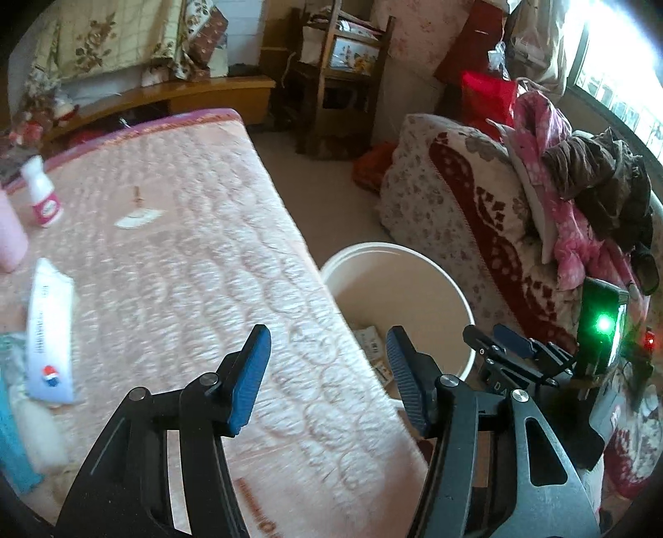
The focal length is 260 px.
For this image, determine the depth of the bed at (187, 268). In cm, please.
Answer: Approx. 22.1 centimetres
From the bed at (187, 268), how far is pixel (458, 257)? In cm, please.
Answer: Approx. 65.3 centimetres
Can you tell how far pixel (345, 104) is from the camera? In cm, please.
Answer: Approx. 119.2 centimetres
What distance is pixel (225, 392) from the camera at? In cm, please.
Answer: Approx. 7.1 centimetres
Let me know the depth of pixel (458, 257). In cm, please.
Answer: Approx. 64.5 centimetres
At what distance from the camera does pixel (477, 90) appear? In cm, please.
Answer: Approx. 61.0 centimetres
Which is the far one, pixel (270, 139) or pixel (317, 325)?
Answer: Pixel (270, 139)
What is the distance between the camera and pixel (282, 301)? In cm, please.
Answer: Approx. 22.2 centimetres
